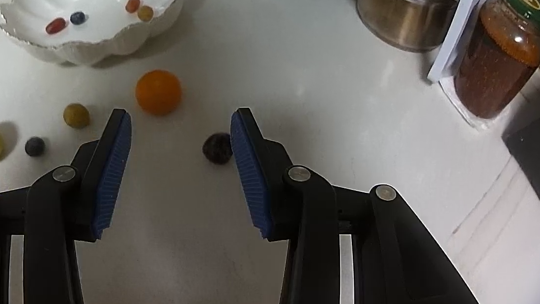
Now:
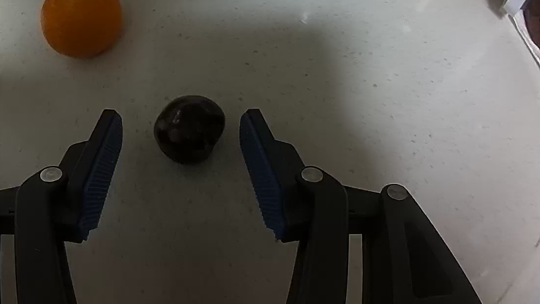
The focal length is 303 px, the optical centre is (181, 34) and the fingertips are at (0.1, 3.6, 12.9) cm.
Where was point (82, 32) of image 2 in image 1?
[163, 101]
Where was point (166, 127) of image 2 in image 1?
[201, 157]
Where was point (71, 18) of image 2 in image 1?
[156, 93]
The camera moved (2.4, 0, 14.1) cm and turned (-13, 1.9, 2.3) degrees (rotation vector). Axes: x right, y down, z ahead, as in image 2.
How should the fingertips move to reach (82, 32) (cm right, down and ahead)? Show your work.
Match in image 1: (163, 101)
Lens distortion: small
With the camera's turn undone = (163, 101) rotated by (13, -1.9, -2.3) degrees = (155, 32)
Shift in x = 155 - 82 = 73 px
Pixels from centre = 155 - 181 = -26 px
Depth = (focal length * move right - pixels from centre * move ahead) / shift = (303 * 2.4 - (-26) * 14.1) / 73 = (727.2 - (-366.6)) / 73 = 1093.8 / 73 = 15.0 cm
Right of the camera = (x - centre x) * depth / focal length = (82 - 181) * 15.0 / 303 = -4.9 cm
Down from the camera = (y - centre y) * depth / focal length = (32 - 34) * 15.0 / 303 = -0.1 cm
Offset = (right, down, depth) - fingertips = (-4.9, -0.1, 15.0) - (0.1, 3.6, 12.9) = (-5.0, -3.7, 2.1) cm
Between the fingers? no
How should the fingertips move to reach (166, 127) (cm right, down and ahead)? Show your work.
Match in image 1: (201, 157)
Lens distortion: too large to triangulate
Estimated depth ≈ 11.6 cm
Right of the camera = (x - centre x) * depth / focal length = (166 - 181) * 11.6 / 303 = -0.6 cm
Down from the camera = (y - centre y) * depth / focal length = (127 - 34) * 11.6 / 303 = 3.6 cm
Offset = (right, down, depth) - fingertips = (-0.6, 3.6, 11.6) - (0.1, 3.6, 12.9) = (-0.7, 0.0, -1.3) cm
Between the fingers? yes
